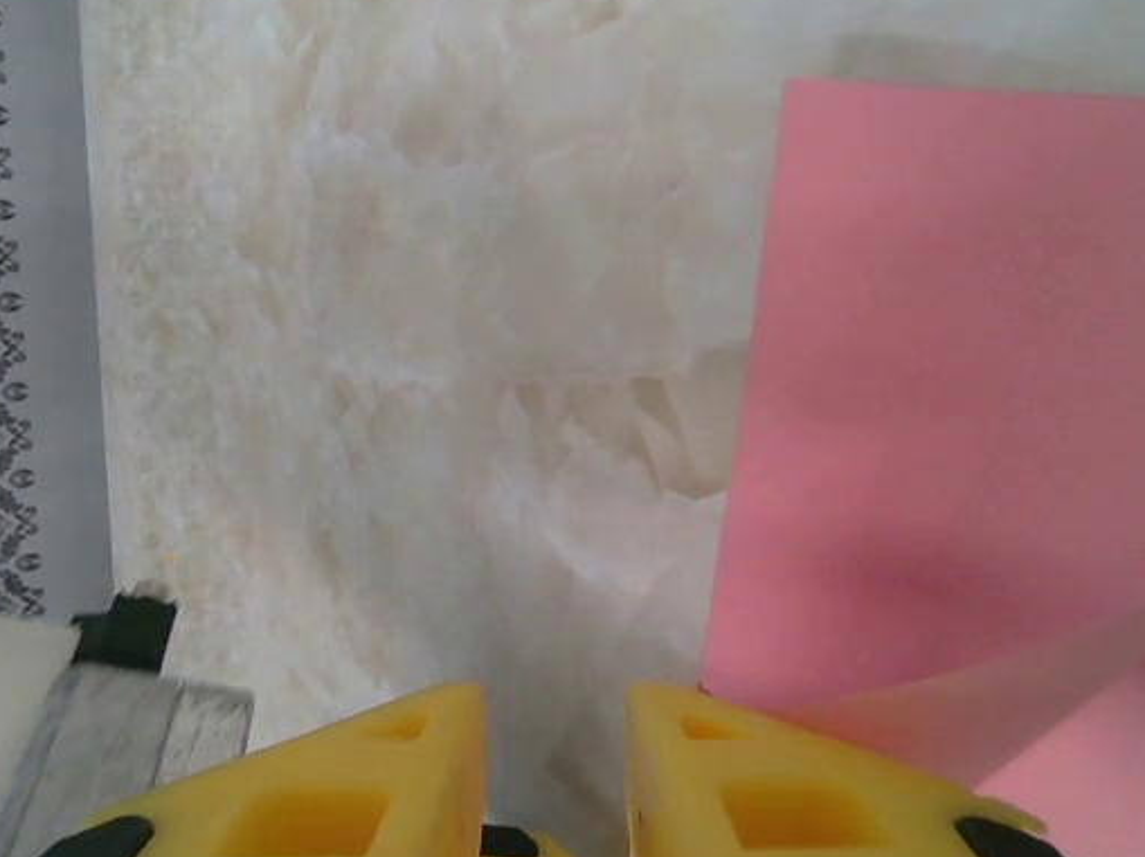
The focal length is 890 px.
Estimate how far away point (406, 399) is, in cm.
22.8
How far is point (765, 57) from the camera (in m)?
0.13
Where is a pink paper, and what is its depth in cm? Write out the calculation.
Pixel: (1004, 475)
Endpoints: (986, 93), (986, 774)
Size in the image = 774 − 93 = 681 px
Actual size ≈ 8.7 cm
Depth = focal length × actual size / size in the image = 890 × 8.7 / 681 = 11.4 cm
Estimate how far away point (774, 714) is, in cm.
14.2
